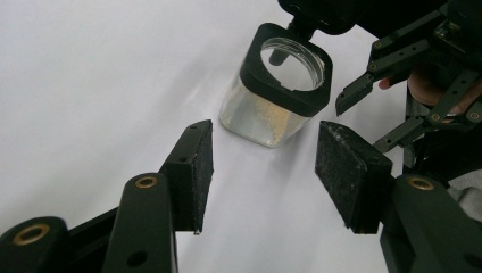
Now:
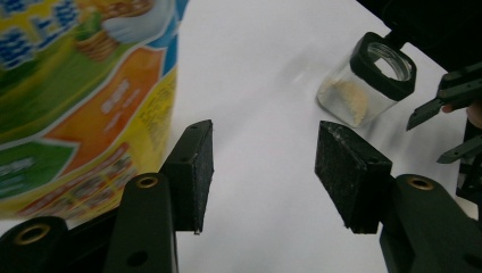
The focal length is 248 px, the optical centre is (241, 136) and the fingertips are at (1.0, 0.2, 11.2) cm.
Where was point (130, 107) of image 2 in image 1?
out of view
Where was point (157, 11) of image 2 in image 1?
out of view
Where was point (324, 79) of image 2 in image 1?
[226, 91]
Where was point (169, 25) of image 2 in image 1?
out of view
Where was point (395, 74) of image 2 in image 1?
[308, 74]
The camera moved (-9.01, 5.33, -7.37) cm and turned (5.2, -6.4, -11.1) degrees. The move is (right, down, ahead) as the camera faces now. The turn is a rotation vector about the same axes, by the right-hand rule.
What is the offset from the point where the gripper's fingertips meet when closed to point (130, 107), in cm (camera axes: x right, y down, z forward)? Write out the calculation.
In image 1: out of view, so can't triangulate
Depth ≈ 12.1 cm
Right of the camera = (x - centre x) · depth / focal length = (130 - 241) · 12.1 / 248 = -5.4 cm
Down from the camera = (y - centre y) · depth / focal length = (107 - 136) · 12.1 / 248 = -1.4 cm
Offset = (right, down, depth) - fingertips = (-5.4, -1.4, 12.1) - (1.0, 0.2, 11.2) = (-6.4, -1.6, 0.9) cm
Between the fingers? no
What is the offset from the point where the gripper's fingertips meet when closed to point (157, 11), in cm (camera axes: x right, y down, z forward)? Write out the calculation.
In image 1: out of view, so can't triangulate
Depth ≈ 10.4 cm
Right of the camera = (x - centre x) · depth / focal length = (157 - 241) · 10.4 / 248 = -3.5 cm
Down from the camera = (y - centre y) · depth / focal length = (11 - 136) · 10.4 / 248 = -5.2 cm
Offset = (right, down, depth) - fingertips = (-3.5, -5.2, 10.4) - (1.0, 0.2, 11.2) = (-4.5, -5.4, -0.8) cm
Between the fingers? no
